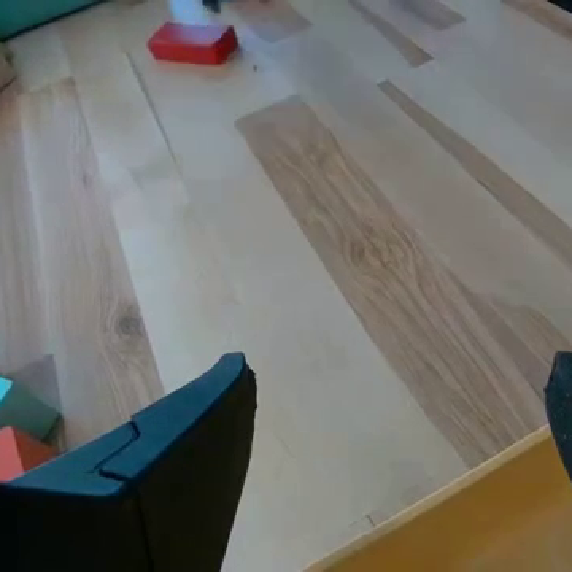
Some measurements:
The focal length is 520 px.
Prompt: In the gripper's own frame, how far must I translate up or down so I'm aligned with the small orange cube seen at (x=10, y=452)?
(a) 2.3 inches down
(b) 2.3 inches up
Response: a

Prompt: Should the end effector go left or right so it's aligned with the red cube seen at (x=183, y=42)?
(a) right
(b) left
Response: b

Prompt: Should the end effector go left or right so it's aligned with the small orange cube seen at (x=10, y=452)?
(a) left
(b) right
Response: a

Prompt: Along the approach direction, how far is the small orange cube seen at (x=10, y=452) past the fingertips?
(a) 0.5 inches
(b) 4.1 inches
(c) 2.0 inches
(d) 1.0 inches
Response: c

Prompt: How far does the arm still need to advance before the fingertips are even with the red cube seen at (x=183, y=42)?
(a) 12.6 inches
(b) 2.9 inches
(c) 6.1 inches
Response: a

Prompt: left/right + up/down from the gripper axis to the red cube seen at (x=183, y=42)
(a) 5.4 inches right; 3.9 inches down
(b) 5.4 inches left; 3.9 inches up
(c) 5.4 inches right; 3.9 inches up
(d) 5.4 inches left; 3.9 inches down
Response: b

